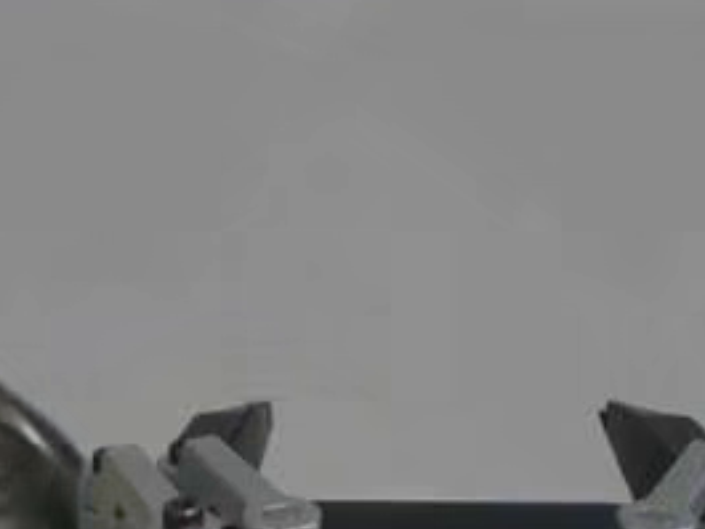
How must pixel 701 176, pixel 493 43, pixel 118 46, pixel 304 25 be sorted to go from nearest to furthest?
1. pixel 701 176
2. pixel 493 43
3. pixel 304 25
4. pixel 118 46

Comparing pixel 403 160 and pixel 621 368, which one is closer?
pixel 621 368

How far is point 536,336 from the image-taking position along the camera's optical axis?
0.451m

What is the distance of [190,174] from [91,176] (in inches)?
3.68

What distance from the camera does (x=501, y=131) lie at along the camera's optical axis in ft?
1.514

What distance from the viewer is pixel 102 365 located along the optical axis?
622 mm

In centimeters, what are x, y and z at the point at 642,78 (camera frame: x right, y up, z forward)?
(14.4, 9.3, 42.1)

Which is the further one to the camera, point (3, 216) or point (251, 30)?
point (3, 216)

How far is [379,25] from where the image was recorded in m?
0.504

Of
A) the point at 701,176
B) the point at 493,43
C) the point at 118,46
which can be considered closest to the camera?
the point at 701,176

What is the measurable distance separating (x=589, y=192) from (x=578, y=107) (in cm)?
4.4

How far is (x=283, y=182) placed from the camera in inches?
21.21

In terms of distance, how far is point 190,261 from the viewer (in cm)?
58.0

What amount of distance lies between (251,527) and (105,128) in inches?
20.46

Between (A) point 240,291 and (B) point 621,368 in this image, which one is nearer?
(B) point 621,368

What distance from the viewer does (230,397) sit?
56.1 centimetres

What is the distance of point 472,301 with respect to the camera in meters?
0.471

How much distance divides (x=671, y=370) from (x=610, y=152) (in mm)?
111

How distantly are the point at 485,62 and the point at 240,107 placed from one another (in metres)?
0.170

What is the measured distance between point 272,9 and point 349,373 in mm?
232

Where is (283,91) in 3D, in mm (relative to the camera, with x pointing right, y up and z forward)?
(-42, 108, 540)

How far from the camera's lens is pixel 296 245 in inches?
21.01

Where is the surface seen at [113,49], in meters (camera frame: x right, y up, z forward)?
(-0.169, 0.154, 0.621)
